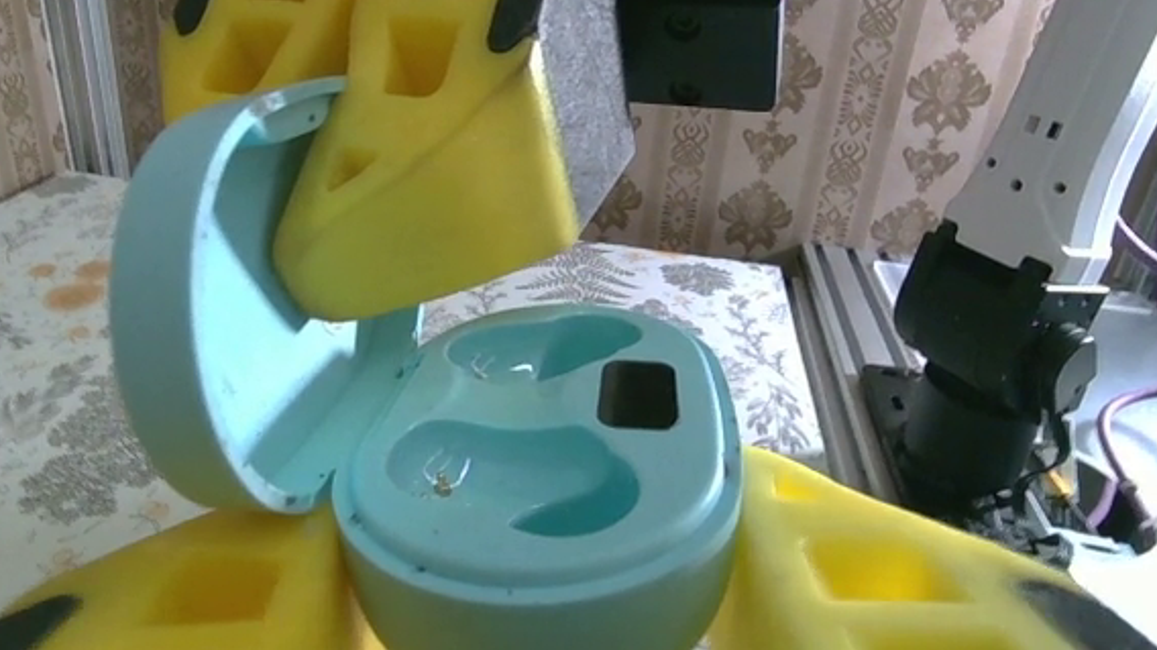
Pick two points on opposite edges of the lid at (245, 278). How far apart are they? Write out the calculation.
Physical size ≈ 4.0 cm
Endpoints: (192, 115), (319, 500)
Apparent size = sqrt((319 - 192)^2 + (500 - 115)^2) = 405 px
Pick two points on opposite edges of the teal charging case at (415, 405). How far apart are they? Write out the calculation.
Physical size ≈ 6.7 cm
Endpoints: (126, 194), (709, 619)
Apparent size = sqrt((709 - 126)^2 + (619 - 194)^2) = 721 px
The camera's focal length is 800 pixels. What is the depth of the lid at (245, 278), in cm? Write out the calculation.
Depth = focal length * physical size / apparent size = 800 * 4.0 / 405 = 7.9 cm
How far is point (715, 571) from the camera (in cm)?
7.6
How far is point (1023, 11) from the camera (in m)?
0.644
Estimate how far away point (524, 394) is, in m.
0.095
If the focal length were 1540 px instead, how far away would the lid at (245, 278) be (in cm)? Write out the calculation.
Depth = focal length * physical size / apparent size = 1540 * 4.0 / 405 = 15.2 cm
